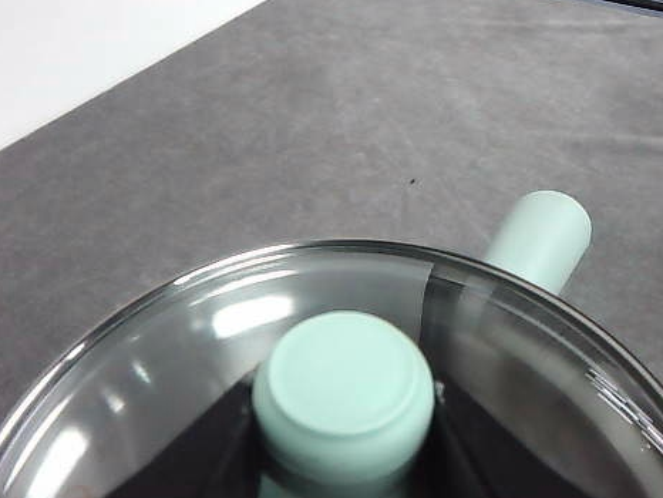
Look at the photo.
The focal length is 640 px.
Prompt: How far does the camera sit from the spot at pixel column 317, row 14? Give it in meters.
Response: 0.673

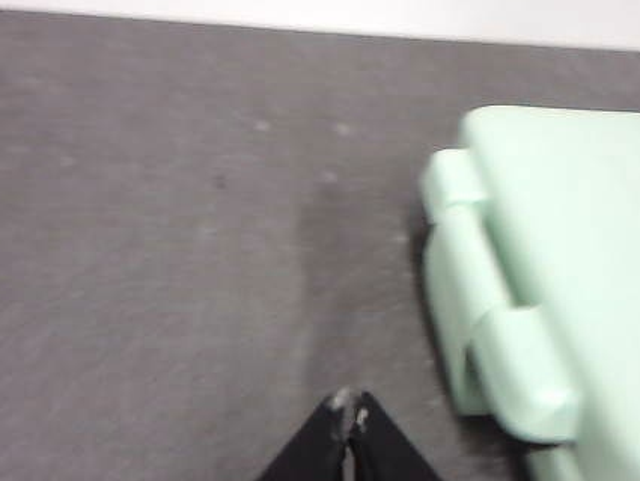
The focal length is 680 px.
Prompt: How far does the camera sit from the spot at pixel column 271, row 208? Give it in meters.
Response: 0.448

